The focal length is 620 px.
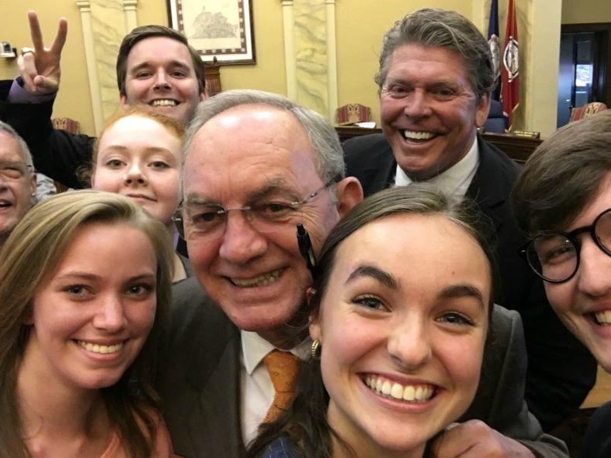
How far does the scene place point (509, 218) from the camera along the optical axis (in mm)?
2083

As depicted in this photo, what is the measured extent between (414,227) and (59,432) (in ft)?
3.13

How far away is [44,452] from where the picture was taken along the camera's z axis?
1.41 metres

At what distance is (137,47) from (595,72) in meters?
8.57

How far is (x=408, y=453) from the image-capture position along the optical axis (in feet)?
3.80

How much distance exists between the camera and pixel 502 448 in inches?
49.7

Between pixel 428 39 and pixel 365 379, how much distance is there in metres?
1.43

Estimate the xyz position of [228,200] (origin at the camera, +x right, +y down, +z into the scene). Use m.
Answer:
(-0.16, -0.06, 1.32)

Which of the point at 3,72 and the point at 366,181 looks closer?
the point at 366,181

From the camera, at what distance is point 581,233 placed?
1.22 m

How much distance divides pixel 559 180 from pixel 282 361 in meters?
0.72

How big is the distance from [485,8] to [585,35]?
6.86 feet

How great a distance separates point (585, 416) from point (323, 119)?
7.45 ft

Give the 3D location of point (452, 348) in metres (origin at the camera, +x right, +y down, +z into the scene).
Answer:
(0.25, 0.20, 1.05)

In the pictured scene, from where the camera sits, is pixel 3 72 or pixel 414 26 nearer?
pixel 414 26

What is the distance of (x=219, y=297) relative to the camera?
1.40 metres

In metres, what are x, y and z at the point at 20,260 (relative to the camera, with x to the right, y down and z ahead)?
(-0.64, 0.07, 1.40)

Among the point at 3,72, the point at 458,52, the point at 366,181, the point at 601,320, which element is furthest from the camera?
the point at 3,72

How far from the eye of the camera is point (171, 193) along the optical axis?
2060 mm

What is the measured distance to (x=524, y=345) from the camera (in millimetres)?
1439

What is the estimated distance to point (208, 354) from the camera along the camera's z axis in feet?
4.90

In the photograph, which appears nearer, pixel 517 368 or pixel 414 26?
pixel 517 368

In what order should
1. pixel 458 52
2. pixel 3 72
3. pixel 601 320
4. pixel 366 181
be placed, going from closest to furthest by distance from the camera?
pixel 601 320
pixel 458 52
pixel 366 181
pixel 3 72
